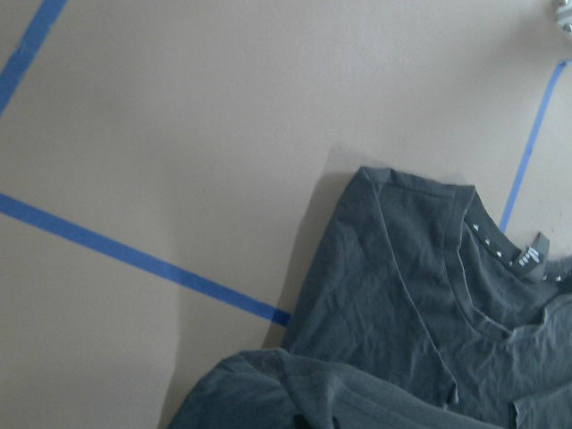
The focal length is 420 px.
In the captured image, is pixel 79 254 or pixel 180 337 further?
pixel 180 337

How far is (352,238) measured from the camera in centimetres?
30.5

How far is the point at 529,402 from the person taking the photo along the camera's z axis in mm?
417

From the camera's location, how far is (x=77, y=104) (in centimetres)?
24.0

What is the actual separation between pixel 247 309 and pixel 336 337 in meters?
0.08

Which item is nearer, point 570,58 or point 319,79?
point 319,79

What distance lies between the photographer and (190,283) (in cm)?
27.1

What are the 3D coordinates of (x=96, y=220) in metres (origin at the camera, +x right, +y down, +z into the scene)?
(-0.113, 0.002, 0.246)

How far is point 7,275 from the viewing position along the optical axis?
0.23 meters

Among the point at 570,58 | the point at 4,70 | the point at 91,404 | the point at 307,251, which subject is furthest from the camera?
the point at 570,58

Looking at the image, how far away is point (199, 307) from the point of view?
0.27 m

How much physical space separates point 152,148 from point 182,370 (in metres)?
0.14

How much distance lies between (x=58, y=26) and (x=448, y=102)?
0.30 metres

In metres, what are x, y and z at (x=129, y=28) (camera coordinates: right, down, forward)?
(-0.095, -0.114, 0.251)

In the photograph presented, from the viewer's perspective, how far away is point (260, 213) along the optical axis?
0.952 feet

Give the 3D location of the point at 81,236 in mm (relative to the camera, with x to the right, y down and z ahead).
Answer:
(-120, 11, 243)

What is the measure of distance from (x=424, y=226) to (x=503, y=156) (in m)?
0.12

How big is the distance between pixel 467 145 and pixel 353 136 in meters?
0.12

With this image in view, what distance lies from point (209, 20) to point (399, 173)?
7.15 inches

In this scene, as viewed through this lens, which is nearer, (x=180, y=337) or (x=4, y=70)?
(x=4, y=70)

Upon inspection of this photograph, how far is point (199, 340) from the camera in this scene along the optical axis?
27.4 cm

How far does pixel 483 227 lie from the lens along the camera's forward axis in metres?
0.38

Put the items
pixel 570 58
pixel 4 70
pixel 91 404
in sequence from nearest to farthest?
pixel 4 70 → pixel 91 404 → pixel 570 58
